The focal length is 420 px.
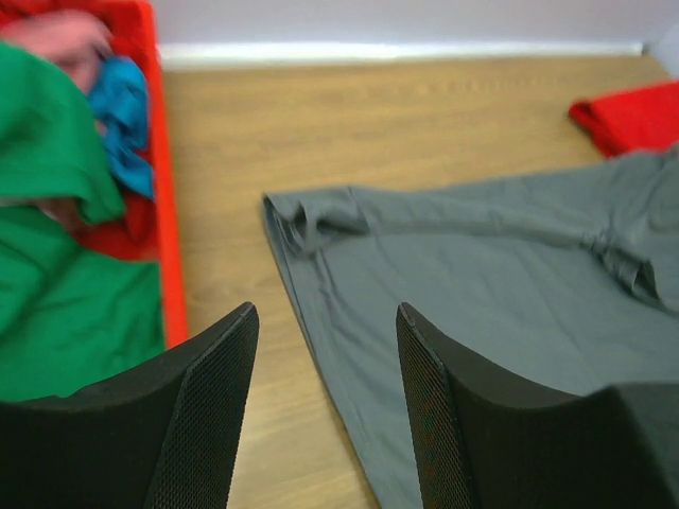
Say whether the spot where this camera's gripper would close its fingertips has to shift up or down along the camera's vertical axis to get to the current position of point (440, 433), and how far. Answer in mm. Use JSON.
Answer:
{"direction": "down", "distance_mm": 17}

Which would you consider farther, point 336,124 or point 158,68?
point 336,124

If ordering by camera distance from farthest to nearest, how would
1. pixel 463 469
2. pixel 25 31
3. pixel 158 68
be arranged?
pixel 158 68, pixel 25 31, pixel 463 469

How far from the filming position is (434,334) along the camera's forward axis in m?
0.110

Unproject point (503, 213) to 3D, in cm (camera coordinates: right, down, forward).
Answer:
(18.5, -5.3, 47.5)

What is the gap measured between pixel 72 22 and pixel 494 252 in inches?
17.68

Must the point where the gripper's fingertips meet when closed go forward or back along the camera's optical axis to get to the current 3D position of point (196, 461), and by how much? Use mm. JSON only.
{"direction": "back", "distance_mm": 59}

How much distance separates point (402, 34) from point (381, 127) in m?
0.185

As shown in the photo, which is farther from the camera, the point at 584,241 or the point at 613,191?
the point at 613,191

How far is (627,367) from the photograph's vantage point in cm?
42.1

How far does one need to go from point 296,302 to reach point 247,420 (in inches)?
4.35

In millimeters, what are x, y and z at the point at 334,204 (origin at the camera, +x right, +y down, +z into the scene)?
(-7, -54, 404)

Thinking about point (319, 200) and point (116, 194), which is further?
point (319, 200)

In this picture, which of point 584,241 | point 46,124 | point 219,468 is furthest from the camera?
point 584,241

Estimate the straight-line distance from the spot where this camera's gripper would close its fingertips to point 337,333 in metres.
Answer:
0.237

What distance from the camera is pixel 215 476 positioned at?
4.05 inches

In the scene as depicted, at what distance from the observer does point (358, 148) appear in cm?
50.0

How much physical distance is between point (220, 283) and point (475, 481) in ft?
1.142

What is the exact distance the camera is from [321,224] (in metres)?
0.405

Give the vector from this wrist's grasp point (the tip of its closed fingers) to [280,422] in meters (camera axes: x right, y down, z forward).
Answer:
(-0.044, 0.114, 0.188)

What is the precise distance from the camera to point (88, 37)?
0.340 meters

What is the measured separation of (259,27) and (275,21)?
0.022 metres

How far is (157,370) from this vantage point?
8.6cm

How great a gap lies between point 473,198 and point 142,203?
1.173 feet

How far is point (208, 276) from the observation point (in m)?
0.386

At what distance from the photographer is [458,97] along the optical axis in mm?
586

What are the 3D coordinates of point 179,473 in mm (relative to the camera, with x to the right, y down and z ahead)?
(-32, 42, 81)
